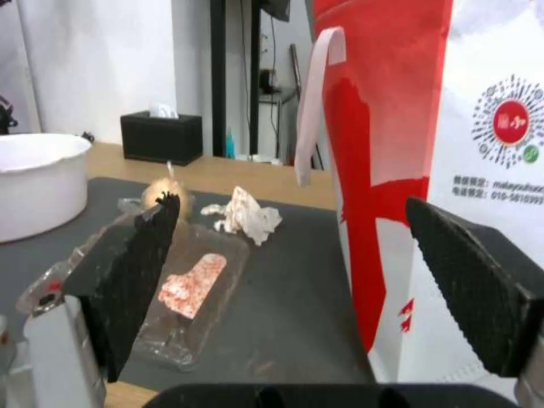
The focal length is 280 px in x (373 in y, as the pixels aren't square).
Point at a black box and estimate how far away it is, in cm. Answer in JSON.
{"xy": [152, 139], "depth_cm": 78.6}
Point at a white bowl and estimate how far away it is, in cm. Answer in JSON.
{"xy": [25, 197], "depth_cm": 41.4}
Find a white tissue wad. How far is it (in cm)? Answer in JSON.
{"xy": [242, 213], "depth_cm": 50.2}
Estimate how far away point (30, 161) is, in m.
0.560
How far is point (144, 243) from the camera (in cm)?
9.7
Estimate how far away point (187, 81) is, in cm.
93.5
